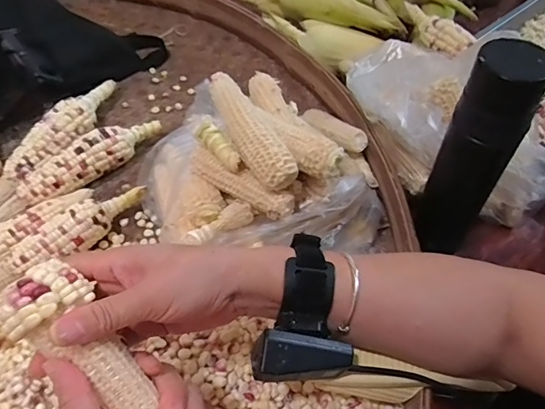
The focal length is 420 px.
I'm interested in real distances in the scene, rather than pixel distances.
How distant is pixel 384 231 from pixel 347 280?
218 mm

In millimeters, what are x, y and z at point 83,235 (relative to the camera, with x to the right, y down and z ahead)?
(-206, 35, 485)

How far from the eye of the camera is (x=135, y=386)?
10.58 inches

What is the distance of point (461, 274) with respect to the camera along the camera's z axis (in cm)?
30.8

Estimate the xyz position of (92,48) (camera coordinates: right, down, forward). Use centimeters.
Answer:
(-27.6, -24.0, 70.2)

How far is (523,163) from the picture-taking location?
434mm

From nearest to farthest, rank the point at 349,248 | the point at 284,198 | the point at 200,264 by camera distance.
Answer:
the point at 200,264
the point at 284,198
the point at 349,248

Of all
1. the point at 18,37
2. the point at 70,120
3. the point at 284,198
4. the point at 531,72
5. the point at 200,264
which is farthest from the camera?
the point at 18,37

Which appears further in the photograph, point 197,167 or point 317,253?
point 197,167

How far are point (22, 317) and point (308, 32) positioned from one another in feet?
1.866

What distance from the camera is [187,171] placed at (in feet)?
1.454

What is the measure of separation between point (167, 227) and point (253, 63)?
1.234 feet

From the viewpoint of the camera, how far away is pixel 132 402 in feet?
0.866

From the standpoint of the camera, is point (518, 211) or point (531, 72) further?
point (518, 211)

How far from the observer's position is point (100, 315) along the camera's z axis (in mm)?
258

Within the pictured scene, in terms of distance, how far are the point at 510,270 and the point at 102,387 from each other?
0.310m

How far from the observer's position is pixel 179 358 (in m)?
0.394

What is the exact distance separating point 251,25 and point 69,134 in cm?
30.1

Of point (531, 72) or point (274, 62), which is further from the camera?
point (274, 62)

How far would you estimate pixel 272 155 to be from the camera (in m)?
0.376

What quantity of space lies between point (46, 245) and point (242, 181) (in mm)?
228

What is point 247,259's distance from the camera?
0.290m

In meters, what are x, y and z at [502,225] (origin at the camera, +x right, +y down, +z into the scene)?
(0.288, 0.026, 0.499)
